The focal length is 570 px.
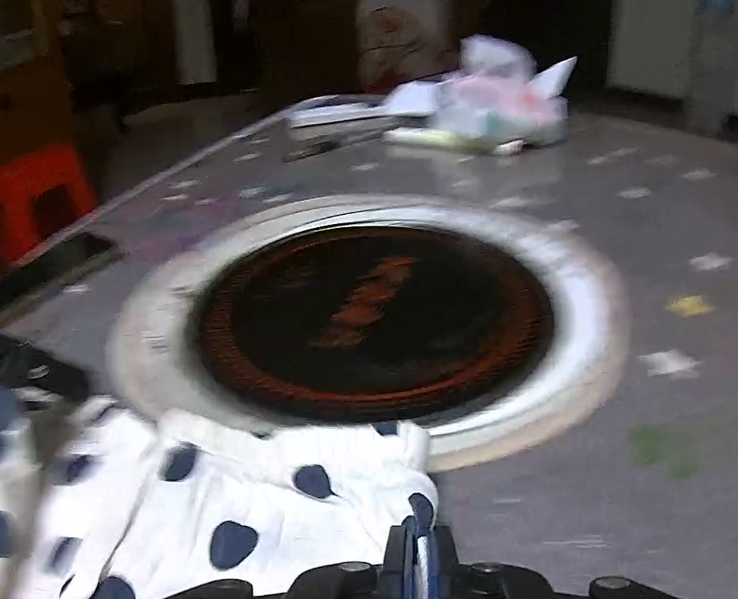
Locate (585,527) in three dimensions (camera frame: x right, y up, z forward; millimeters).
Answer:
(84, -86, 196)

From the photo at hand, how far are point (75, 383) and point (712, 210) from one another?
0.534m

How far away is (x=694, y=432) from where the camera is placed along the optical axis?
235 mm

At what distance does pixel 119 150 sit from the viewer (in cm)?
347.6

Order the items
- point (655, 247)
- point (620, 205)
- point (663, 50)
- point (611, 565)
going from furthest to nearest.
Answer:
point (663, 50), point (620, 205), point (655, 247), point (611, 565)

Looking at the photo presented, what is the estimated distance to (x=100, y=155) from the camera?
136.60 inches

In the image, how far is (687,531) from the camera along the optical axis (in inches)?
7.39

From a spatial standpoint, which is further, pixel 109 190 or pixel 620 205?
pixel 109 190

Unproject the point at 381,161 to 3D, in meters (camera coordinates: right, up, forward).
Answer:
(0.011, 0.145, 0.585)

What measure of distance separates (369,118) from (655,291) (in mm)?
496

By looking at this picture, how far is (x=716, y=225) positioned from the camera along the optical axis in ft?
1.463

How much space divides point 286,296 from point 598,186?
12.97 inches

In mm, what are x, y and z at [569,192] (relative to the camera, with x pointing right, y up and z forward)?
(181, 104, 500)

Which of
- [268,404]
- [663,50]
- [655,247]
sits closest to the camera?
[268,404]

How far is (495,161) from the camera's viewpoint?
0.579 meters

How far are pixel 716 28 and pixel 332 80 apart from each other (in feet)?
9.472

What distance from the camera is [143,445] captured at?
0.664 feet

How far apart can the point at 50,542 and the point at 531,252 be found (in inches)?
13.67

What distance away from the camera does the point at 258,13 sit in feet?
11.199

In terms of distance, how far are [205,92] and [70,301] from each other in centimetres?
478.3

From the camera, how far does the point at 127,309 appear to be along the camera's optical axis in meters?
0.364

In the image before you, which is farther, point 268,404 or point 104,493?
point 268,404

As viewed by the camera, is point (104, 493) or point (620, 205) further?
point (620, 205)
